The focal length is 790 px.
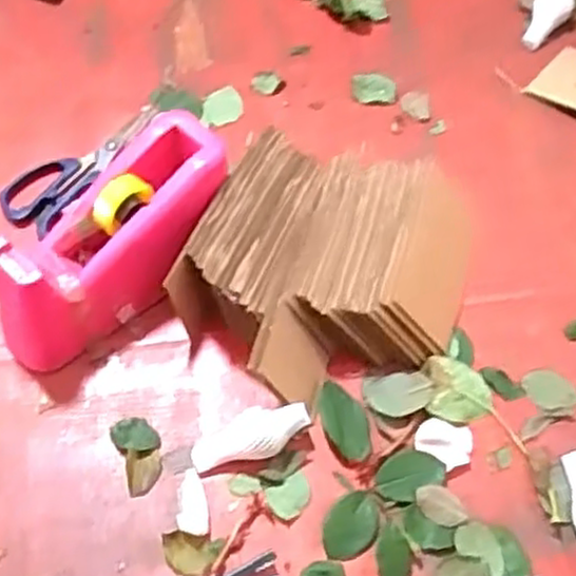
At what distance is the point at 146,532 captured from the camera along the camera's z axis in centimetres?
53.1

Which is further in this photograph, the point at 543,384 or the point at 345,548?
the point at 543,384

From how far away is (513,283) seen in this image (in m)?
0.645

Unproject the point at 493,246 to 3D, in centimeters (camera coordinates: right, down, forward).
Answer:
(16.6, -3.4, 65.4)

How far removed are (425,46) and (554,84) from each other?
4.92 inches

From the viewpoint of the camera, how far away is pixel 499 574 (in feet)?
1.712

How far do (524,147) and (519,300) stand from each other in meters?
0.157

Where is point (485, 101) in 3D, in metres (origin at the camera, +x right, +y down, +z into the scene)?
(0.183, -0.173, 0.745)

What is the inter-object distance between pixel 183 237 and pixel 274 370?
0.124 meters

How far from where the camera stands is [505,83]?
75.4 centimetres

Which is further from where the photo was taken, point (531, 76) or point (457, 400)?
point (531, 76)

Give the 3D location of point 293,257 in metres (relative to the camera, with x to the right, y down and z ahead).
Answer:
(0.004, -0.022, 0.570)

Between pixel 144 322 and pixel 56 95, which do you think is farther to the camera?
pixel 56 95

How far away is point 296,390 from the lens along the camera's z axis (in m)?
0.556

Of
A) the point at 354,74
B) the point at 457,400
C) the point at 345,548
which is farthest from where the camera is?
the point at 354,74

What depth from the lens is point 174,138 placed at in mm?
587

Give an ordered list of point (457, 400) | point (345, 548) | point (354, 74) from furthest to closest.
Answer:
point (354, 74), point (457, 400), point (345, 548)

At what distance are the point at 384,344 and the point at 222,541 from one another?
184 millimetres

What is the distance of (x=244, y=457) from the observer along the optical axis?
550 millimetres

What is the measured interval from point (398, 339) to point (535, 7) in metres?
0.409

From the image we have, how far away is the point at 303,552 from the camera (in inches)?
20.81

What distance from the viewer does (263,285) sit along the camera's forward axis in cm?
55.4

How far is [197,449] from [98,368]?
0.103 meters
